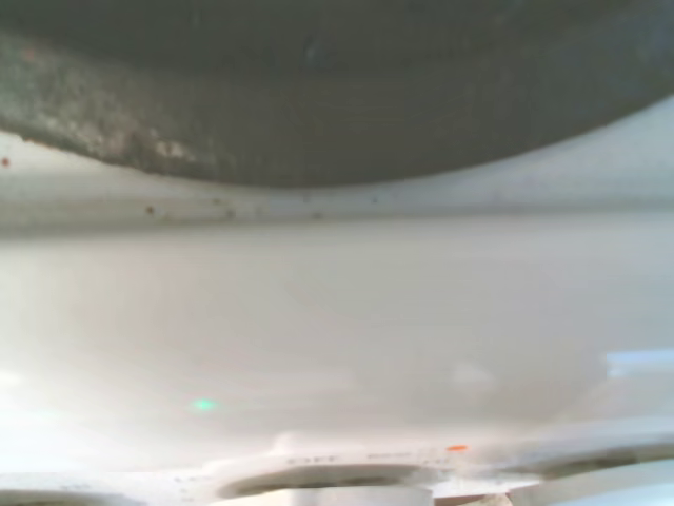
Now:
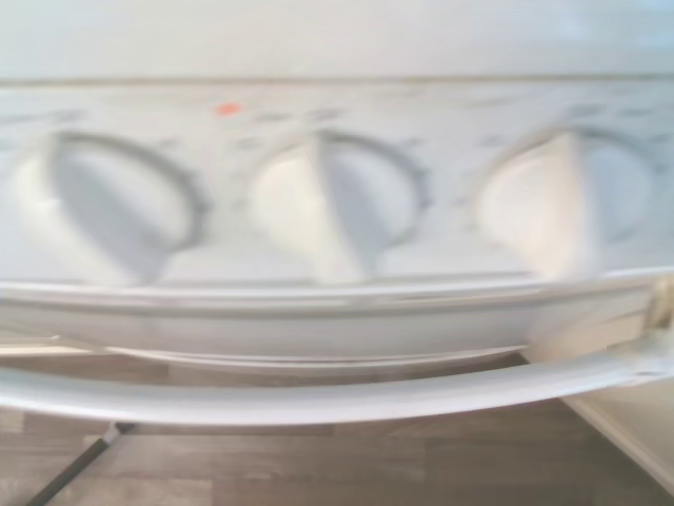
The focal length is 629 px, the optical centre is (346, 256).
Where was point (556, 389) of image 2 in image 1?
out of view
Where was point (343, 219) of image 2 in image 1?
out of view
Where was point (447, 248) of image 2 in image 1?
out of view
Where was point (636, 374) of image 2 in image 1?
out of view
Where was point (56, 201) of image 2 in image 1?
out of view
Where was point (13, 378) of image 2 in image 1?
out of view
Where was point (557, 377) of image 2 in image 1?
out of view
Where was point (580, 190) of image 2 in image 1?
out of view
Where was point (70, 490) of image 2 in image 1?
out of view
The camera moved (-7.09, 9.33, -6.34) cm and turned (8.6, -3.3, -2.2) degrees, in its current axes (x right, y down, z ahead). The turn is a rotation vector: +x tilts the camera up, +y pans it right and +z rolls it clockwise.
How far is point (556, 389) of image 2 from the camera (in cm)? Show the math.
Same point in image 1: out of view, so can't triangulate
Depth by eye ~ 26.4 cm
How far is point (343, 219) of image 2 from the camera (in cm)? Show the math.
Same point in image 1: out of view, so can't triangulate
Depth by eye ~ 17.3 cm
